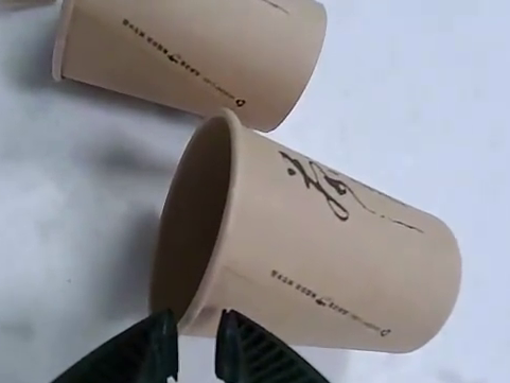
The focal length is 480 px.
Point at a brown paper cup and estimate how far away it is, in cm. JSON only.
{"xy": [275, 238], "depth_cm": 12.4}
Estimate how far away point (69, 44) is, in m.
0.152
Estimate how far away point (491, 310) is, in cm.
21.4
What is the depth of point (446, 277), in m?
0.148
